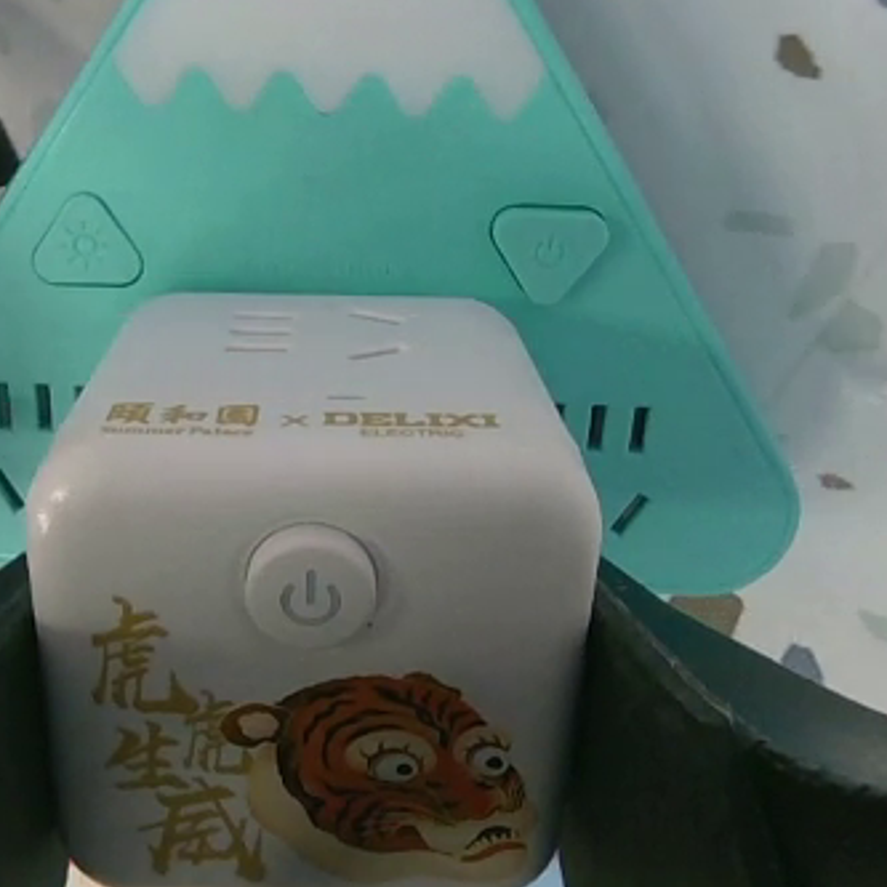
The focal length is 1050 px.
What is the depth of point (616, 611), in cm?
10.6
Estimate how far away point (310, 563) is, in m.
0.099
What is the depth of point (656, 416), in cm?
15.4
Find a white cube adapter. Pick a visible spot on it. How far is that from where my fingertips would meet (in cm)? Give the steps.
Where the fingertips would meet: at (315, 544), depth ≈ 14.9 cm
White cube adapter: at (318, 536), depth ≈ 9.9 cm
Forward = object depth - fingertip depth = 9.9 - 14.9 = -5.0 cm
Right of the fingertips ≈ 0.1 cm
Down from the fingertips ≈ -0.7 cm
Distance = sqrt(forward^2 + right^2 + down^2) = sqrt((-5.0)^2 + 0.1^2 + (-0.7)^2) = 5.0 cm
